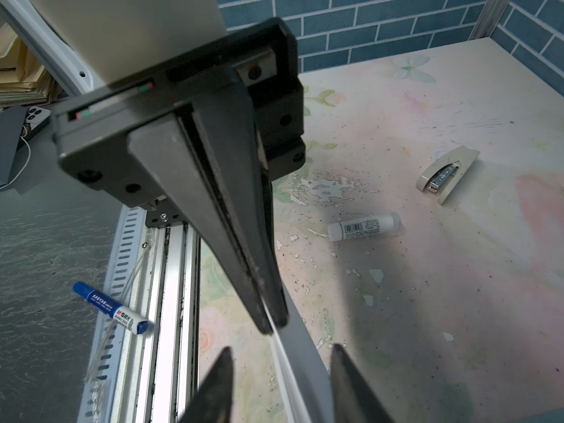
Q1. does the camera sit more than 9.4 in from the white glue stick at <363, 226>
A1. Yep

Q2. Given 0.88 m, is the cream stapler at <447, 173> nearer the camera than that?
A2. Yep

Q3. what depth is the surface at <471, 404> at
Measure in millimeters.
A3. 249 mm

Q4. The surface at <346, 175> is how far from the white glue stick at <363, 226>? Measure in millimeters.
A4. 113 mm

